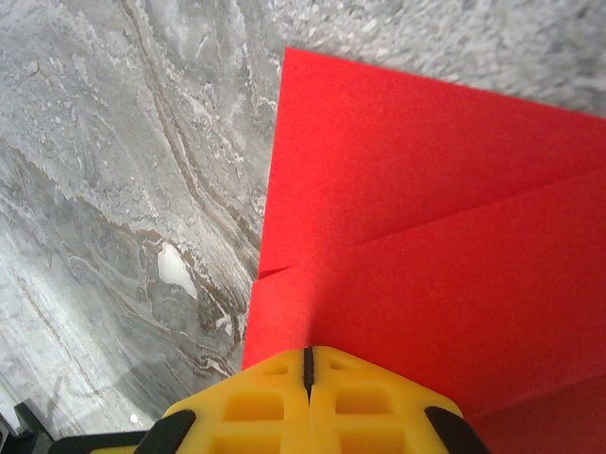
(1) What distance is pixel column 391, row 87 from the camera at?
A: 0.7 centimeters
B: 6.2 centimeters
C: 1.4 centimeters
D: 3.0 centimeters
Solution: B: 6.2 centimeters
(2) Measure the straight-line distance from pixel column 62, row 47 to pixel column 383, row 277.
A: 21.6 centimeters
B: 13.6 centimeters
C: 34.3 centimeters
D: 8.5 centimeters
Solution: B: 13.6 centimeters
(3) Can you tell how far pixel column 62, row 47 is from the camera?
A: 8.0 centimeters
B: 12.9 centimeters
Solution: B: 12.9 centimeters
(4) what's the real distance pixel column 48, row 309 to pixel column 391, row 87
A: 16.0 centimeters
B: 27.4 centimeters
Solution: B: 27.4 centimeters
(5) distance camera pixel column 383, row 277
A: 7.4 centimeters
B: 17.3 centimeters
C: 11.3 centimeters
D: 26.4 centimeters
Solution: A: 7.4 centimeters
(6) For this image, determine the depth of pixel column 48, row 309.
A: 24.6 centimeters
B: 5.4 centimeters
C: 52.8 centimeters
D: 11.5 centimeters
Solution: A: 24.6 centimeters
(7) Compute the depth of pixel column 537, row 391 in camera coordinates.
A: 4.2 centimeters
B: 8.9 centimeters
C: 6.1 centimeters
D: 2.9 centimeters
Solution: C: 6.1 centimeters
